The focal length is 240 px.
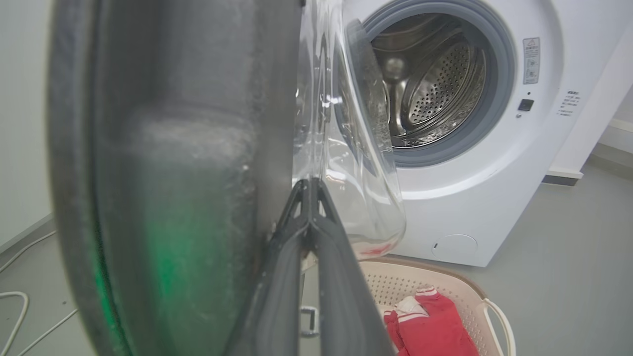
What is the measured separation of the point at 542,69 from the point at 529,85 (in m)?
0.03

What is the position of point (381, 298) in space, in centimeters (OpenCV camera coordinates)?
(16.1, 30.6, 58.9)

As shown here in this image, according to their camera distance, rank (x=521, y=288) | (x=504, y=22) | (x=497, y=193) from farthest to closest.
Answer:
(x=521, y=288) > (x=497, y=193) > (x=504, y=22)

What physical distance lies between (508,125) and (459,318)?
41.0cm

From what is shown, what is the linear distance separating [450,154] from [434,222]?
18.8 centimetres

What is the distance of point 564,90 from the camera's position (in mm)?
419

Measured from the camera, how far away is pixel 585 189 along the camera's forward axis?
1.08 m

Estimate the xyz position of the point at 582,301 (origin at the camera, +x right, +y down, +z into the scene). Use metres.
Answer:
(0.733, 0.353, 0.616)

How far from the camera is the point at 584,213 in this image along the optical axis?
3.063 feet

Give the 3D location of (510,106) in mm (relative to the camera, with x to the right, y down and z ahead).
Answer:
(386, -132, 469)

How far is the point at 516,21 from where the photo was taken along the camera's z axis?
0.40 m

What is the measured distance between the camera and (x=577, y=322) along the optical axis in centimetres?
56.8

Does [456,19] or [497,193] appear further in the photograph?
[497,193]

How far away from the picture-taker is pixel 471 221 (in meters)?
0.60

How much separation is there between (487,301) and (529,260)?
446 millimetres

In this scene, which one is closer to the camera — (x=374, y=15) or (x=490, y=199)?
(x=374, y=15)

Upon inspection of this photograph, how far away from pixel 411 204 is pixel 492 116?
0.851 ft

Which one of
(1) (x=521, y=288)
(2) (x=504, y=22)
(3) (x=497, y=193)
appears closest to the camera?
(2) (x=504, y=22)

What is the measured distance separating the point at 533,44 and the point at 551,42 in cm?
2.8

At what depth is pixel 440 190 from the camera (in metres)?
0.58

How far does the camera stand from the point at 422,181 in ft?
1.92

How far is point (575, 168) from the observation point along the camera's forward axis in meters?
1.06

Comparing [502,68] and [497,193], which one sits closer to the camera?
[502,68]
